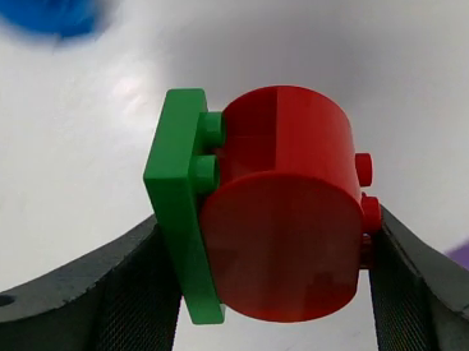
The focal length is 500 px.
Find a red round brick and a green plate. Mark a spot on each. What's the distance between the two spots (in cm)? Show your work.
Red round brick: at (280, 206), depth ~ 11.3 cm
Green plate: at (178, 199), depth ~ 11.0 cm
Gap across the image ~ 2.3 cm
Depth gap = 11.3 - 11.0 = 0.3 cm
Distance = sqrt(gap across the image**2 + depth gap**2) = sqrt(2.3**2 + 0.3**2) = 2.3 cm
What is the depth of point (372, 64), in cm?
20.3
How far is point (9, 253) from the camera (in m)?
0.222
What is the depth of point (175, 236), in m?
0.119
